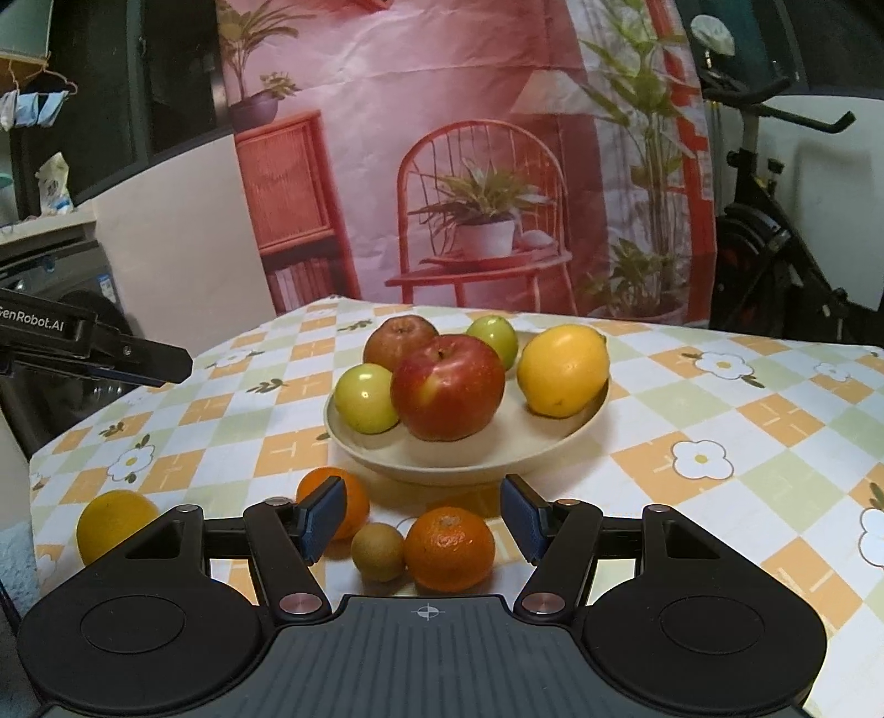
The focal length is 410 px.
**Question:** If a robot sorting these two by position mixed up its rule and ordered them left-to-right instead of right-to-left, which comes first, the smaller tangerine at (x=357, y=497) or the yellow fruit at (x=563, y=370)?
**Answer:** The smaller tangerine.

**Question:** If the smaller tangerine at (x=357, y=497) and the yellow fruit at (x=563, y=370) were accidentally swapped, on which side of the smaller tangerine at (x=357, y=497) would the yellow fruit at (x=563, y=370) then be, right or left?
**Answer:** Left.

